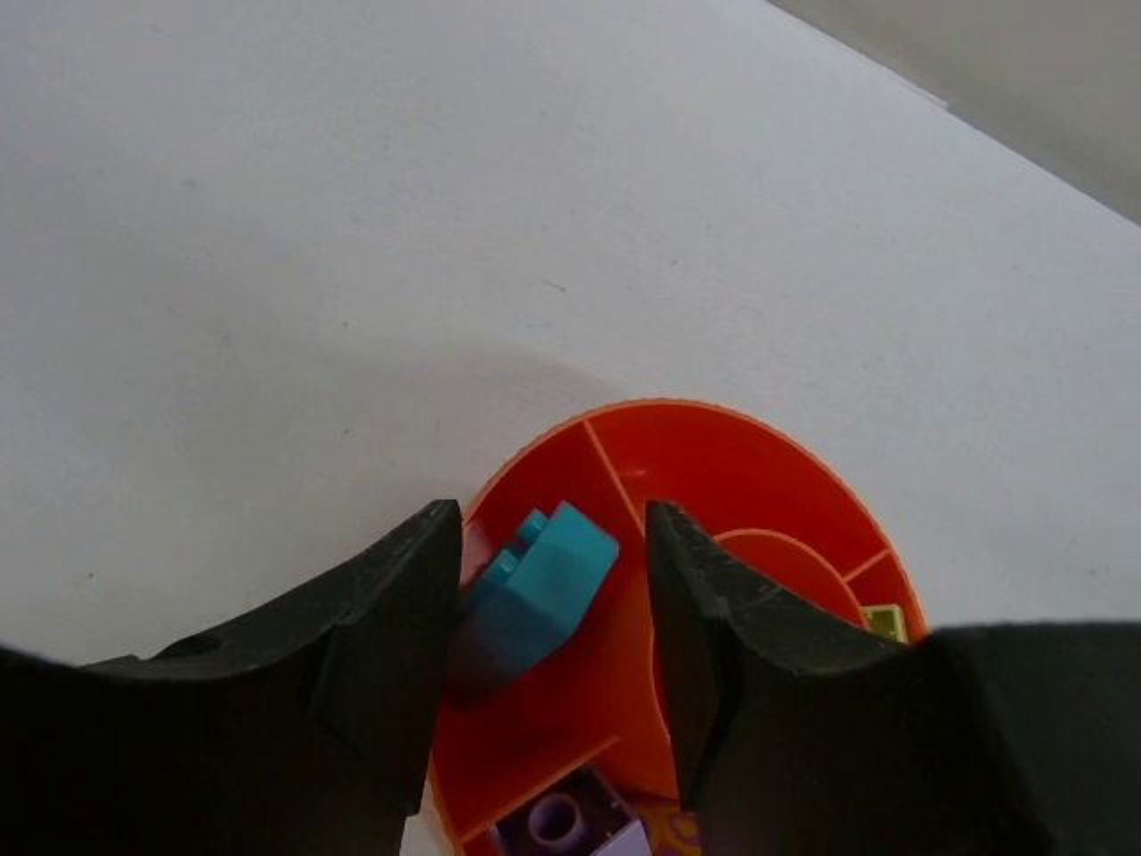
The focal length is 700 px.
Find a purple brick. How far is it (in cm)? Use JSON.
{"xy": [562, 824], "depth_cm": 16.0}
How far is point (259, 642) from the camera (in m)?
0.075
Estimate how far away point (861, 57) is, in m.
0.463
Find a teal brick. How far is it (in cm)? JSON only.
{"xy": [546, 580], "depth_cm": 15.8}
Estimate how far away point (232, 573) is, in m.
0.227
